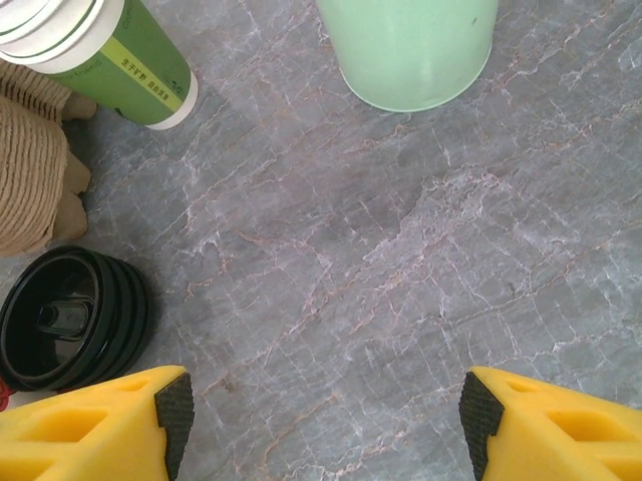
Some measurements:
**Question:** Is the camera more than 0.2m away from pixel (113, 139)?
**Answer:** yes

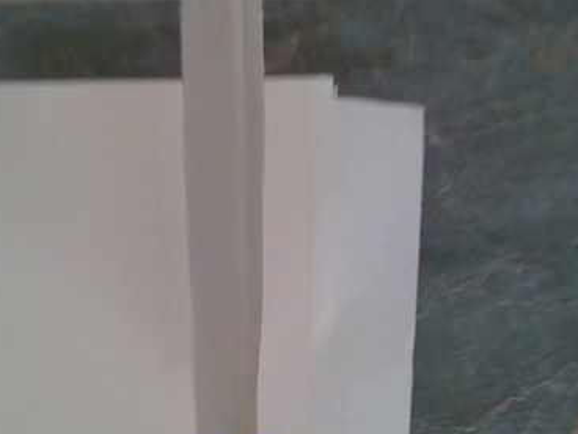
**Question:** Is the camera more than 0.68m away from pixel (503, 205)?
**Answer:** no

